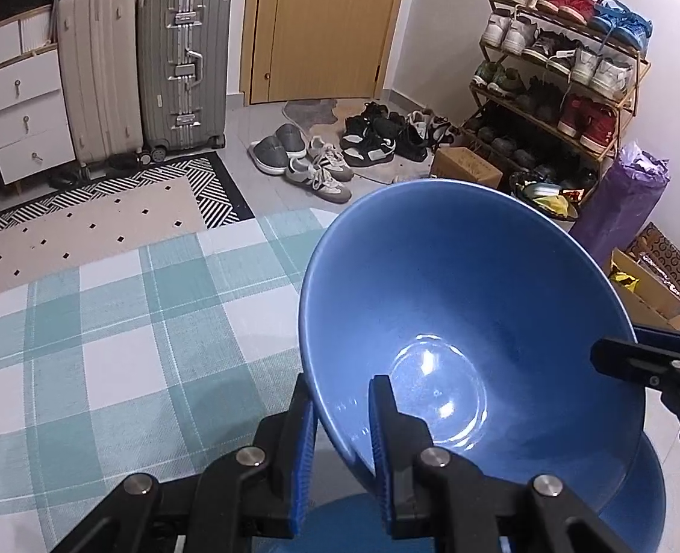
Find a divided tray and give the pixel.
Not in this picture.

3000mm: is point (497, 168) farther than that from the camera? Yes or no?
No.

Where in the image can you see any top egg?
Not in the image.

